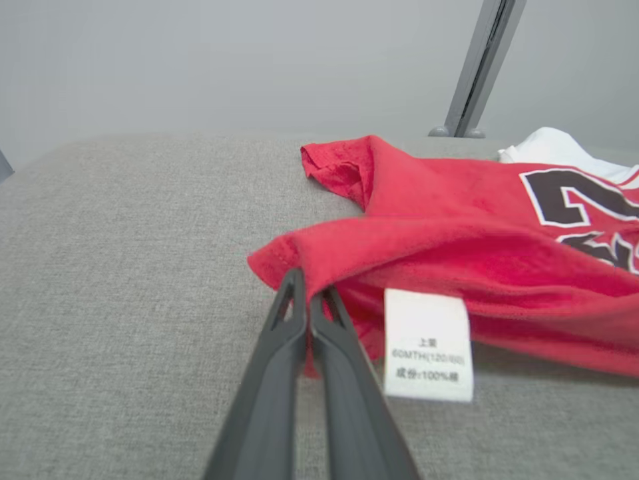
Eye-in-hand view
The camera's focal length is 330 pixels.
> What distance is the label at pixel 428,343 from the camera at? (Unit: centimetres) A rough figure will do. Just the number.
9
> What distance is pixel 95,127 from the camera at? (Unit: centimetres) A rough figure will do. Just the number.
63
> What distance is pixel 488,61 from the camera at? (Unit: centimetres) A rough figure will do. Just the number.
57
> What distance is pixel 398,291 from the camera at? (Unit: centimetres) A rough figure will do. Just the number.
10
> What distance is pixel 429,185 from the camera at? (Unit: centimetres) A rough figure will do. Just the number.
20
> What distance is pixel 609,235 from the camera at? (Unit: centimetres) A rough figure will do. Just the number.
17
